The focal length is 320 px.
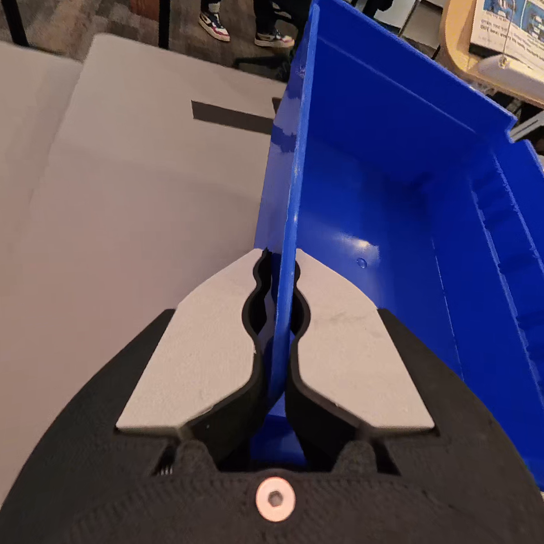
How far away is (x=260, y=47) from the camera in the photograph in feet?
8.376

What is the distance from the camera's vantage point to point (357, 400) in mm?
66

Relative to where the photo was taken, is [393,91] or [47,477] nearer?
[47,477]

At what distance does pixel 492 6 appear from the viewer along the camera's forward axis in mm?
382

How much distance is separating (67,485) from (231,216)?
31.1 centimetres

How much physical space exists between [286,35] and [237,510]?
349.8cm

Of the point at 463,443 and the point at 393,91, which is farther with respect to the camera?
the point at 393,91

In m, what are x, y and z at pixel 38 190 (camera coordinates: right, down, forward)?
(-0.213, -0.074, 0.296)

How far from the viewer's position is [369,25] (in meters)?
0.239

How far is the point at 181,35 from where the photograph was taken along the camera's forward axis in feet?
7.356

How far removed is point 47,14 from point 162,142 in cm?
227.1

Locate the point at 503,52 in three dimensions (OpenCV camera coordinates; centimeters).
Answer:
(28.5, -26.7, 38.7)

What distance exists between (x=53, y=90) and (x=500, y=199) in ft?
1.843

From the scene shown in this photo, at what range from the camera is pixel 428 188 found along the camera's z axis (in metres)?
0.336

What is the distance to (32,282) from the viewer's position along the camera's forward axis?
24.5 cm

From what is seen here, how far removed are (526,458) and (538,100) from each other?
473 millimetres

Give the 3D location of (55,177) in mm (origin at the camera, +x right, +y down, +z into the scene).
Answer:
(-206, -90, 309)

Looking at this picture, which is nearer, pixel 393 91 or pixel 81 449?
pixel 81 449

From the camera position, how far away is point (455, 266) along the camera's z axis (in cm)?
28.0

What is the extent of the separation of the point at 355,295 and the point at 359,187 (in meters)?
0.226

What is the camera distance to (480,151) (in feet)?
0.968
